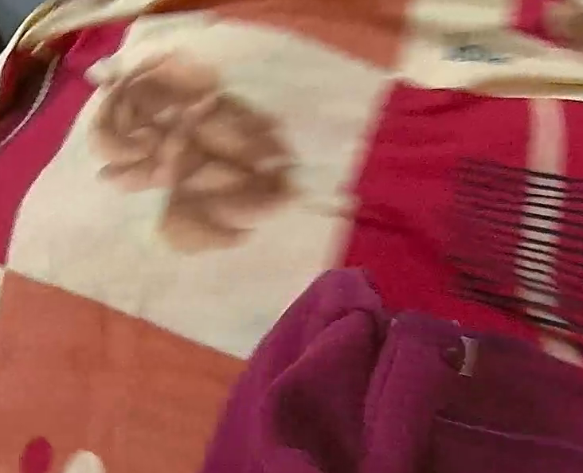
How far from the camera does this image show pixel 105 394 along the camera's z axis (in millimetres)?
287

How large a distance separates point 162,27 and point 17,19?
56.69 inches

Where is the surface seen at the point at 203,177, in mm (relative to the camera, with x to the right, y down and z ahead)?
(-58, -41, 323)

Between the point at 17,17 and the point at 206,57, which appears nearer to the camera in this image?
the point at 206,57

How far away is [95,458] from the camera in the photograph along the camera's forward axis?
0.890ft

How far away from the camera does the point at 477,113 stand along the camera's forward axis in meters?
0.353

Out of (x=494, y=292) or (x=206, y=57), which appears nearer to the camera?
(x=494, y=292)

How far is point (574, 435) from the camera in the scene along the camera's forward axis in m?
0.194

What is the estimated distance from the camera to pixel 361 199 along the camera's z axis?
0.303 metres

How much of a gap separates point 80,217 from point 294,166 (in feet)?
0.496

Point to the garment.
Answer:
(556, 460)

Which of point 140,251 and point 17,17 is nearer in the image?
point 140,251

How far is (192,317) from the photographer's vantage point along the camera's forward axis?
282mm

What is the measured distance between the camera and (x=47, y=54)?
46.4 cm

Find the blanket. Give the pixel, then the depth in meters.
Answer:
(196, 141), 0.343 meters

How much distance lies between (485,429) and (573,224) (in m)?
0.159

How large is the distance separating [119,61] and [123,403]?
0.288m

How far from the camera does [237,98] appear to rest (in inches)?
14.40

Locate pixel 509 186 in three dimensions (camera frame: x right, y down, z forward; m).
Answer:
(0.144, -0.040, 0.309)
